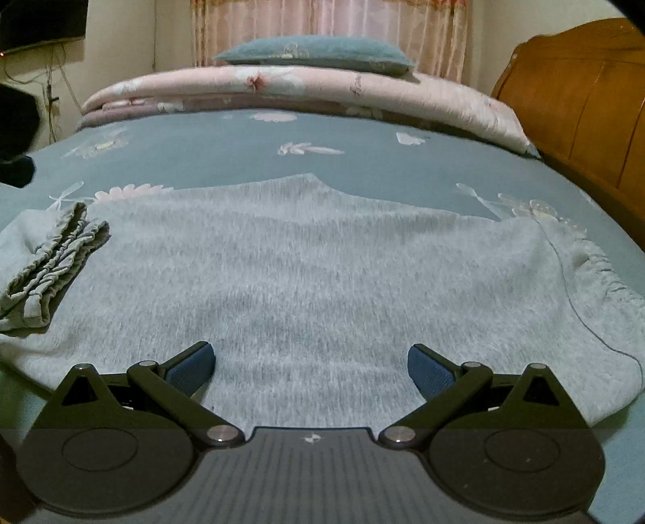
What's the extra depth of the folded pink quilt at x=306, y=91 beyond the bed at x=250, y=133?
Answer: 0.234m.
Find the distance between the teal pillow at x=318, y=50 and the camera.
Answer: 0.796m.
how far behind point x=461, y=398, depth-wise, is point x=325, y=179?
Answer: 0.292m.
